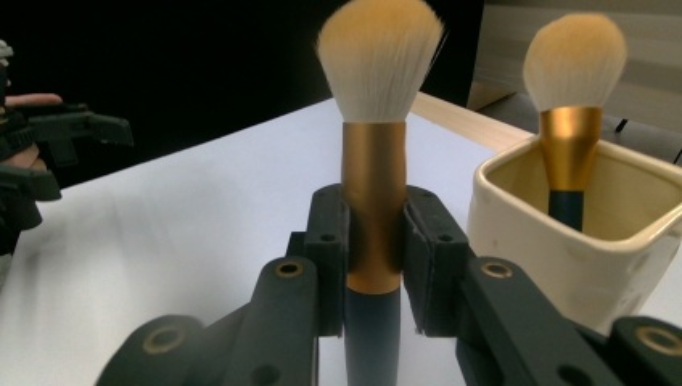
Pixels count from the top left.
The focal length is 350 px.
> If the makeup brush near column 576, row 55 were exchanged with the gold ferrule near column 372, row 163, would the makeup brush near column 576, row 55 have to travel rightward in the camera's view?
No.
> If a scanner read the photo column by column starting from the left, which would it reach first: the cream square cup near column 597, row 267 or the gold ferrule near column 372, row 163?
The gold ferrule.
